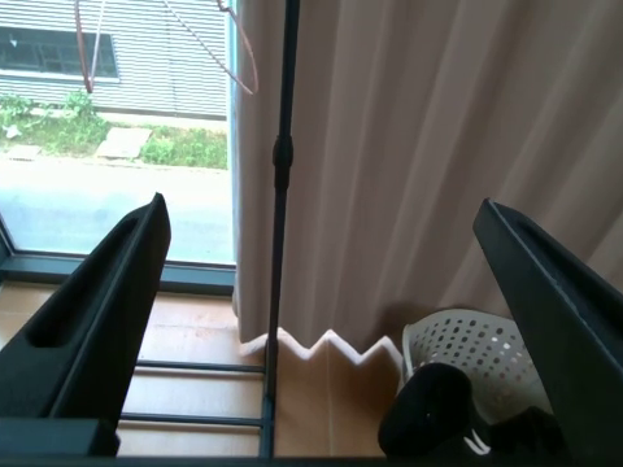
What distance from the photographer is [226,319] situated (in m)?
1.402

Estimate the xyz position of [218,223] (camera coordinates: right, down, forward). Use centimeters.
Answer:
(-31.0, -3.2, 139.0)

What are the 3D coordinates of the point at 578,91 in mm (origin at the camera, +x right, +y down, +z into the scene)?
(462, -246, 740)

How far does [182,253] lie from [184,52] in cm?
71.0

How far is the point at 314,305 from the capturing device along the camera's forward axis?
3.892 feet

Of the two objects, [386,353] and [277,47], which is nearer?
[277,47]

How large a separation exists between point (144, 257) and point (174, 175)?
1.188 metres

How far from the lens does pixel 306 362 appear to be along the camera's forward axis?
1318 millimetres

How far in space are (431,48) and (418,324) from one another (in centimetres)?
70.5

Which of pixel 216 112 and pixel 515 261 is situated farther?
pixel 216 112

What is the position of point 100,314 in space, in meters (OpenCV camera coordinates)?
(-0.061, 0.023, 0.118)

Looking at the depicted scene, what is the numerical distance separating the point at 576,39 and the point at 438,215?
413 mm

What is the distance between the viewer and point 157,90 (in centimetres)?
107.7

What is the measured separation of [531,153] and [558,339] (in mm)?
812

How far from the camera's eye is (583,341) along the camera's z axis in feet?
0.380

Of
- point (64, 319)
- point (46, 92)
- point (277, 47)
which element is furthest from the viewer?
point (46, 92)

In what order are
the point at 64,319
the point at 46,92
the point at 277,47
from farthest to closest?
the point at 46,92
the point at 277,47
the point at 64,319

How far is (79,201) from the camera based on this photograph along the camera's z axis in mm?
1321

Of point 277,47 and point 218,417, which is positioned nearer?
point 277,47

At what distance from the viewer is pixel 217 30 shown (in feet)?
3.149

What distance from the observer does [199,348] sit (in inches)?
51.35

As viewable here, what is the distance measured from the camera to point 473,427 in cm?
82.5

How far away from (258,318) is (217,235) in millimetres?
342
